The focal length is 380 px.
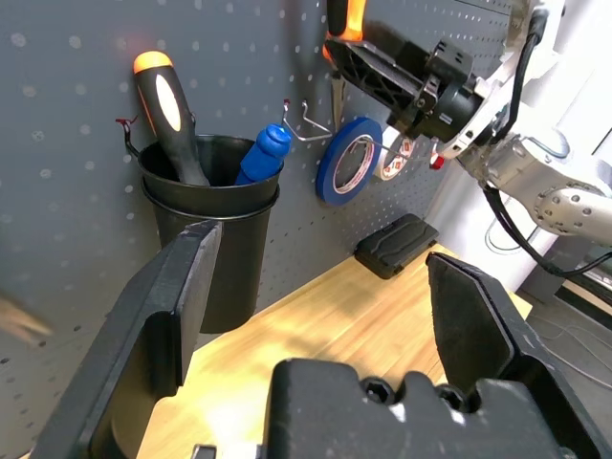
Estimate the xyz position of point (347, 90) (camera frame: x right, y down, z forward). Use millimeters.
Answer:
(49, -156, 411)

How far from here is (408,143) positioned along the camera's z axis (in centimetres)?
56.8

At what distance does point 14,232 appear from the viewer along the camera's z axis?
0.225 metres

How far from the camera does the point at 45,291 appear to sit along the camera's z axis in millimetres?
257

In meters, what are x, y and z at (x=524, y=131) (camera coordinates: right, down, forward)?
(0.195, -0.089, 0.327)

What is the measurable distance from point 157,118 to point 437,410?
215mm

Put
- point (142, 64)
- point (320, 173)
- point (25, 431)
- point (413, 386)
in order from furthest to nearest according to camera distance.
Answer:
point (320, 173)
point (25, 431)
point (142, 64)
point (413, 386)

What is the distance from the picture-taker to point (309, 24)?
32.5 cm

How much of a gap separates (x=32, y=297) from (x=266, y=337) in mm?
310

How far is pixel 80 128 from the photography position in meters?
0.226

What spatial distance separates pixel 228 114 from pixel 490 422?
0.949 feet

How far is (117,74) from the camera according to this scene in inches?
8.92

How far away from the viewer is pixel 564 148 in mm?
328

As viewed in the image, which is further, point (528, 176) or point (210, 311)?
point (528, 176)

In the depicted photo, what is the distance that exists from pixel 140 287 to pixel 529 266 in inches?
47.59

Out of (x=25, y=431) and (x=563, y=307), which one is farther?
(x=563, y=307)

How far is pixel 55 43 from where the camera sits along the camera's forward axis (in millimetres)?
197

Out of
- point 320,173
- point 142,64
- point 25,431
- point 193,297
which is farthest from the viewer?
point 320,173

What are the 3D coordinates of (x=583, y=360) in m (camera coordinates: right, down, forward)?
(1.024, 0.464, 1.354)

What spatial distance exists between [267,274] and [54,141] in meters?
0.301

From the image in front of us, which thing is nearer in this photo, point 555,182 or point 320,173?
point 555,182

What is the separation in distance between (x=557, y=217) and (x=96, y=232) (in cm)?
38.3

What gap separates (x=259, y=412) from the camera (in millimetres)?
429
